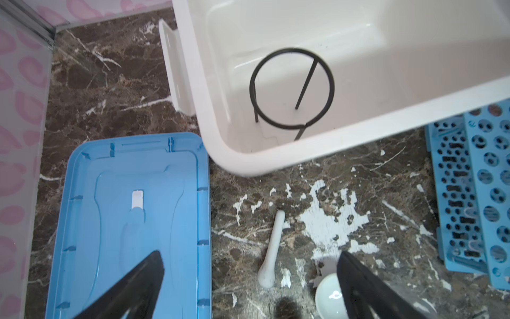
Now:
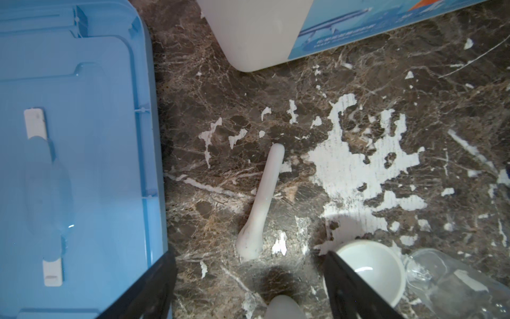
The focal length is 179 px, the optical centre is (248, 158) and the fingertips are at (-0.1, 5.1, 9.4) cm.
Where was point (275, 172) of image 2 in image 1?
[280, 228]
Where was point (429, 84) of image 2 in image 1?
[365, 174]
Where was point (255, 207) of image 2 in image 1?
[268, 251]
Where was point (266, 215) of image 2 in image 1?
[276, 257]
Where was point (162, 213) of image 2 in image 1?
[210, 256]
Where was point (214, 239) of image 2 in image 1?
[241, 276]
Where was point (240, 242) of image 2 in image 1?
[260, 275]
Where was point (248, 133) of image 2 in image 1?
[263, 203]
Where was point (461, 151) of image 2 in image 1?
[392, 213]
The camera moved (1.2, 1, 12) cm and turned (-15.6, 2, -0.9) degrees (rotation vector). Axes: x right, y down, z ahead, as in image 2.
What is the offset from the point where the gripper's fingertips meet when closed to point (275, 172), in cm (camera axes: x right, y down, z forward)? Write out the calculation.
Same point in image 1: (280, 228)
Lens distortion: small
With the camera's turn undone = (280, 228) rotated by (15.6, -2, 0.9) degrees = (271, 176)
Disparity in x = 271 − 275 = -4 px, too small to triangulate
Estimated depth ≈ 15.8 cm
Right of the camera ≈ 2.3 cm
Down from the camera ≈ 1.1 cm
Offset = (right, down, depth) − fingertips = (2.3, 1.1, 15.8) − (-0.1, 5.1, 9.4) = (2.4, -4.0, 6.4) cm
Would the fingertips close on that exact spot? no
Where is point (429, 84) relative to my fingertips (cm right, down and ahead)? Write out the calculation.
Same point in image 1: (365, 174)
Lens distortion: small
With the camera's turn undone = (365, 174) rotated by (15.6, -2, 0.9) degrees = (358, 127)
Disparity in x = 358 − 429 = -71 px
Pixels from centre = 358 − 248 = 110 px
Depth = (focal length × move right − pixels from centre × move ahead) / disparity = (179 × 1.2 − 110 × 12) / (-71) = (214.8 − 1320) / (-71) = -1105.2 / (-71) = 15.6 cm
Right of the camera ≈ 15.8 cm
Down from the camera ≈ -6.0 cm
Offset = (right, down, depth) − fingertips = (15.8, -6.0, 15.6) − (-0.1, 5.1, 9.4) = (15.9, -11.1, 6.2) cm
Would the fingertips close on that exact spot? no
